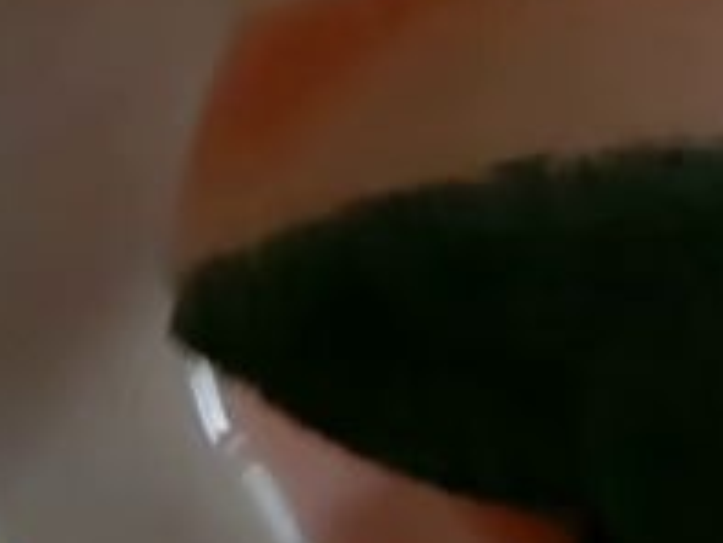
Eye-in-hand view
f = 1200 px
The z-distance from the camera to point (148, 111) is 102 mm.
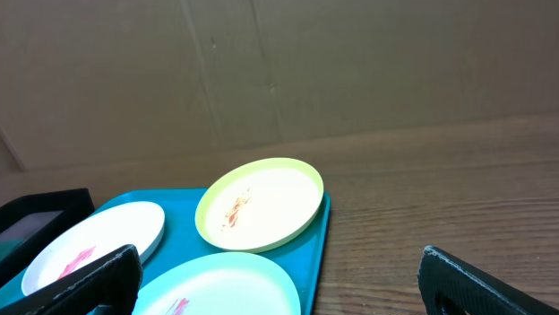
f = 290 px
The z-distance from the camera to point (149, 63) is 632 mm.
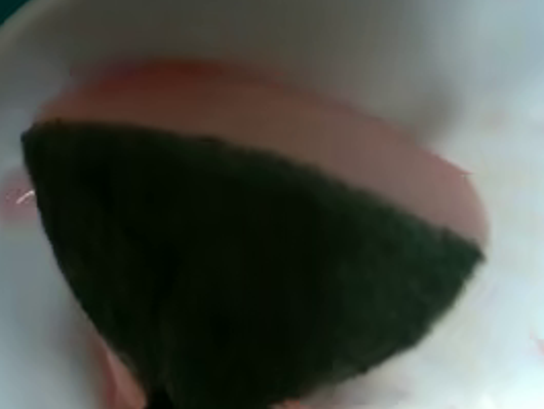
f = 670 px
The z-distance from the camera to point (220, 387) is 83 mm.
